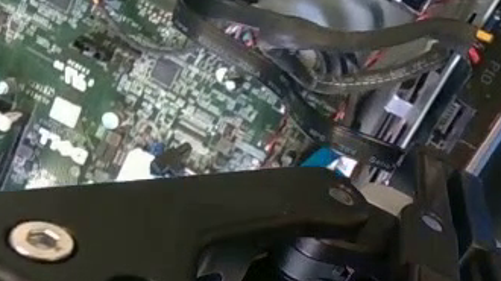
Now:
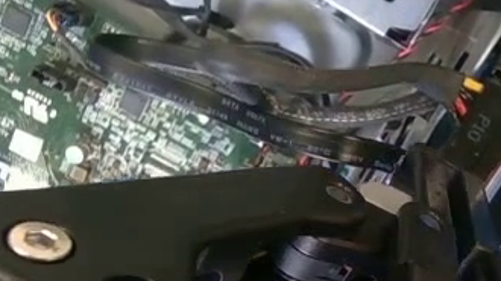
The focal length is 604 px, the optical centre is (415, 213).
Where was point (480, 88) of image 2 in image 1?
[490, 39]
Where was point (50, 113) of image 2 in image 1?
[88, 82]
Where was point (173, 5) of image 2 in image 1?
out of view
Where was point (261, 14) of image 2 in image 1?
out of view
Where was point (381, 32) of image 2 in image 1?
out of view
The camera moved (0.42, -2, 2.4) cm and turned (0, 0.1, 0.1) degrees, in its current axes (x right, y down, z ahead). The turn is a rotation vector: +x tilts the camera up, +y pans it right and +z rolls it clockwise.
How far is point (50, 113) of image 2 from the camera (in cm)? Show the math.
Match in image 1: (88, 82)
Lens distortion: small
Corrected for the turn = (88, 82) rotated by (0, -0.1, -0.1) degrees = (86, 82)
Parallax in x = 86 - 50 = 36 px
Pixels from centre = 86 - 415 = -329 px
Depth = (focal length × move right - pixels from centre × move ahead) / parallax = (604 × 0.42 - (-329) × 2.4) / 36 = (253.68 - (-789.6)) / 36 = 1043.28 / 36 = 29.0 cm
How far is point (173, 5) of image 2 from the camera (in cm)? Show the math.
Match in image 1: out of view, so can't triangulate
Estimated depth ≈ 27.6 cm
